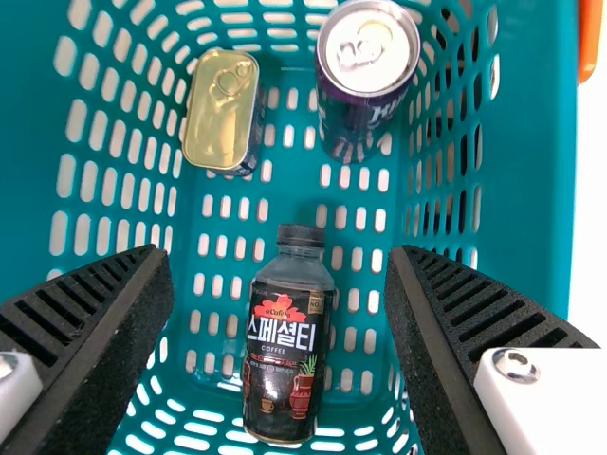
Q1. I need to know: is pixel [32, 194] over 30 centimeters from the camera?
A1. No

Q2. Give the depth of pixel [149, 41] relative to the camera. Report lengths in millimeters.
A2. The depth is 277 millimeters.

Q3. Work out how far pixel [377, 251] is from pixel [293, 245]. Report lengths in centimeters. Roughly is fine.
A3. Looks like 9 centimeters.

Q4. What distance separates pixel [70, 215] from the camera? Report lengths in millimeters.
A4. It's about 220 millimeters away.

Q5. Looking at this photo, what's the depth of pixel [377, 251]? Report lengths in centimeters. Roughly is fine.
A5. Close to 34 centimeters.

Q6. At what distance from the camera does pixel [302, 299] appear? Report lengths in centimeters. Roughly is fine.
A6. I'd estimate 27 centimeters.

